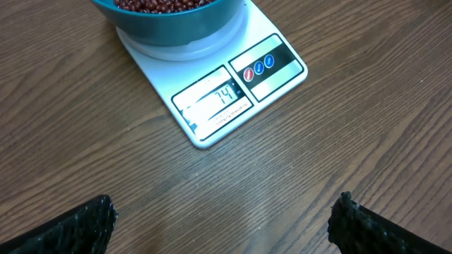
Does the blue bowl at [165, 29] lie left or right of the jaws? Left
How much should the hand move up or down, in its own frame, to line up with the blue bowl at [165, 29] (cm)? 6.3 centimetres up
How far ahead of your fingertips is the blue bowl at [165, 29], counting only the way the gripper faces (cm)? Approx. 12.8 centimetres
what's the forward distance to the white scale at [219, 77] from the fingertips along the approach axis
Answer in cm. Approx. 17.0 centimetres
